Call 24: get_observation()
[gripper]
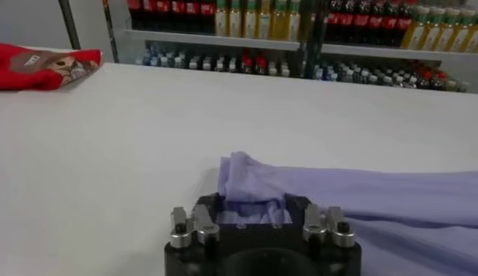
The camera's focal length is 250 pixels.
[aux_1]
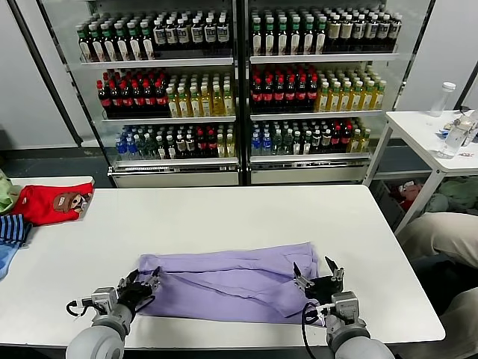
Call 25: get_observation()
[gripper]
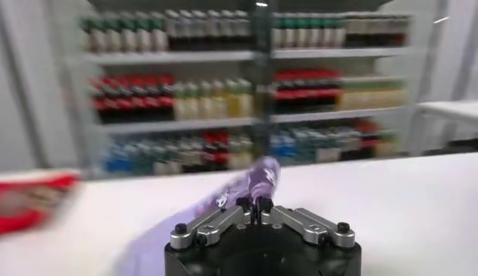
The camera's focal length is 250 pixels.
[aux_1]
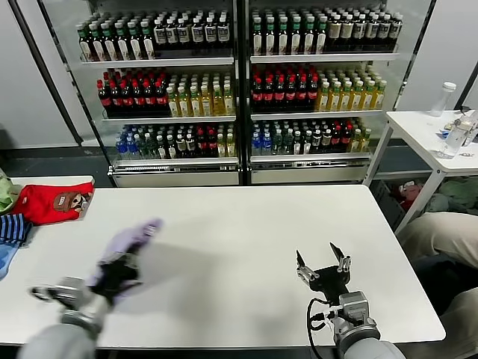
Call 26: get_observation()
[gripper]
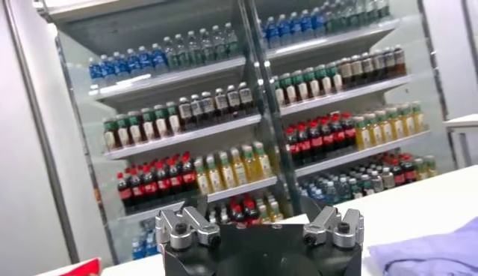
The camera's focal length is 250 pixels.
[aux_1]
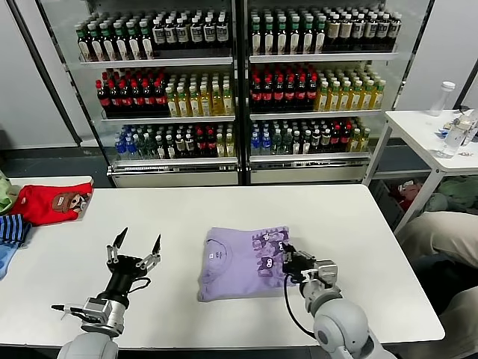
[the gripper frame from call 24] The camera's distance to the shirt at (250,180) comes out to 26.0 cm.
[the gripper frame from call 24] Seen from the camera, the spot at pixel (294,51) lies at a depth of 139.9 cm.
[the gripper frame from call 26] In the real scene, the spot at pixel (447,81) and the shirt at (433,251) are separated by 241.4 cm, point to point.
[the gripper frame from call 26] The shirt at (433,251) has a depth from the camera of 34.4 cm.
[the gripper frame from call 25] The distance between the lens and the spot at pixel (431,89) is 220.7 cm.
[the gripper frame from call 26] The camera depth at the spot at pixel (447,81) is 209.6 cm.
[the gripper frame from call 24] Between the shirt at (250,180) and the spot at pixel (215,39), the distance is 110.8 cm.
